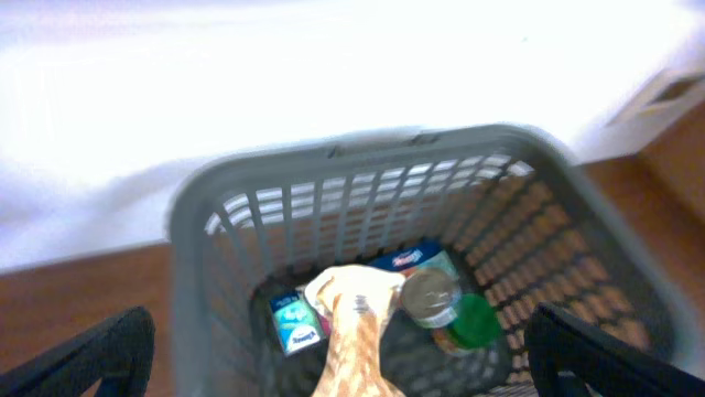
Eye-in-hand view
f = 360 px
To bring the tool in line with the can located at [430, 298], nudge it right.
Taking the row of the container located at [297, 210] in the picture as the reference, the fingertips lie below it.
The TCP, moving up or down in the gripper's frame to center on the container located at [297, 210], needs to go 12.4 cm down.
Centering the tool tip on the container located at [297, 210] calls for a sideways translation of 6.5 cm left.
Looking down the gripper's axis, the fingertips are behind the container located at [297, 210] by 30.1 cm.
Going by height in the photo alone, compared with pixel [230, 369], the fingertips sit higher.
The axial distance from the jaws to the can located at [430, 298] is 29.5 cm.
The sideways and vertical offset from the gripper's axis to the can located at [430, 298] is 10.1 cm right and 25.2 cm down.
